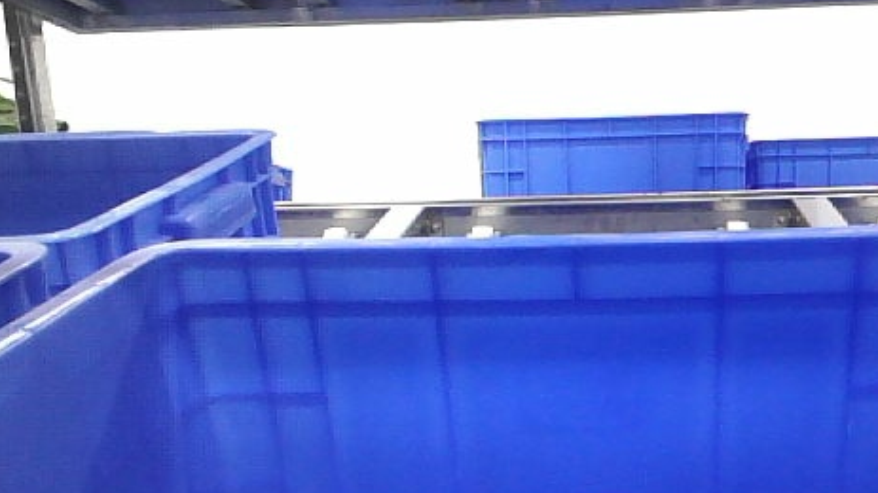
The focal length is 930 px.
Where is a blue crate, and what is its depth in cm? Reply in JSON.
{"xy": [660, 154], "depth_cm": 150.3}
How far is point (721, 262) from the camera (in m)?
0.448
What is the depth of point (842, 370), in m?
0.465
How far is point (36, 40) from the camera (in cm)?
202.9
